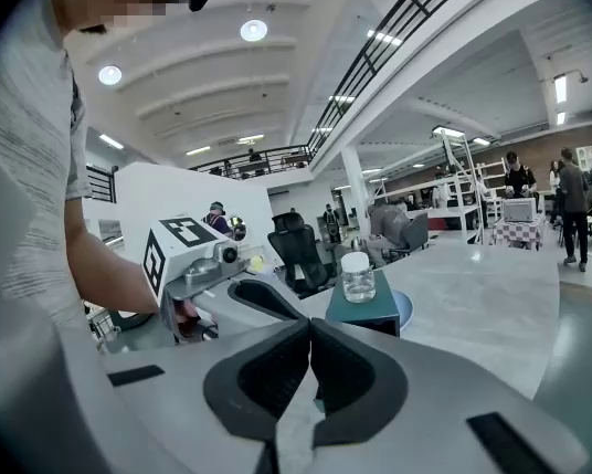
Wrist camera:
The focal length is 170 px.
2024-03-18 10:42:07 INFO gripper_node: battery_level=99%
Distance, the jar at [359, 277] to pixel [243, 231]? A rough figure will do. 3.6 m
Looking at this photo, is pixel [437, 261] or the jar at [359, 277] farther from where the picture was taken? pixel [437, 261]
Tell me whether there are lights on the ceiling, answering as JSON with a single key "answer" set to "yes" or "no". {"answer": "yes"}
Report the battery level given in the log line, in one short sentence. The battery level is 99%.
If I'm looking through this camera, how far away is the box at [362, 311]? A rough figure will do. 0.3 m
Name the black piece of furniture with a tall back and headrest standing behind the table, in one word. Chair
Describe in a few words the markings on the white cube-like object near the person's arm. Black square fiducial-style patterns
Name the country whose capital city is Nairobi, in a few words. Kenya, in East Africa
